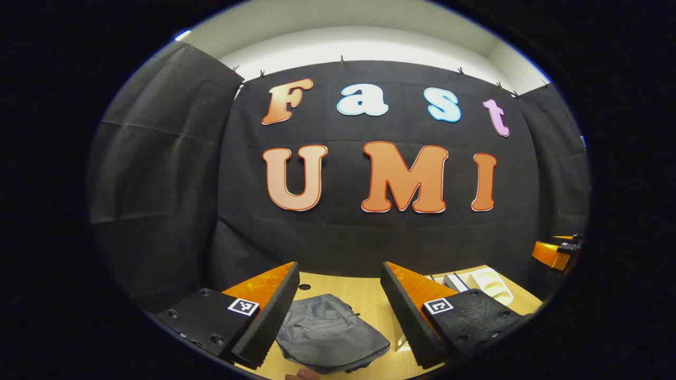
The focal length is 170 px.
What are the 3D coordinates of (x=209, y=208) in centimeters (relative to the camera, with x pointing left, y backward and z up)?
(70.4, -73.2, -9.1)

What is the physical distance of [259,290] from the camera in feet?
0.283

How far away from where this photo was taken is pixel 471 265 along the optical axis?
2.176 feet

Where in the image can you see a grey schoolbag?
(330, 335)

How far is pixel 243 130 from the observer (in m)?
0.776

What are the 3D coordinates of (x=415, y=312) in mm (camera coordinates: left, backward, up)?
(-43, -63, -74)

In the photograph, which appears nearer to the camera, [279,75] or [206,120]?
[206,120]

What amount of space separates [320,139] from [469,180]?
2.522 feet

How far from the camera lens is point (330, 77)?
0.724 metres

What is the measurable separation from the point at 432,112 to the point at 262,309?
94.5 cm

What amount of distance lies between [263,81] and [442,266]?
5.309ft

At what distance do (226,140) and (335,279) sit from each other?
41.41 inches

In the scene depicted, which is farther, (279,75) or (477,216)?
(279,75)

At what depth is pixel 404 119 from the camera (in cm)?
68.5

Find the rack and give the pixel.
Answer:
(488,282)

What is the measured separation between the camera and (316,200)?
75.2 cm

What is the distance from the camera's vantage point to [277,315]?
72mm

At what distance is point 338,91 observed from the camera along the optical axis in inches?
28.42

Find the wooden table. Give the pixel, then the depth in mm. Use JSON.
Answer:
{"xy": [364, 293], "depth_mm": 613}
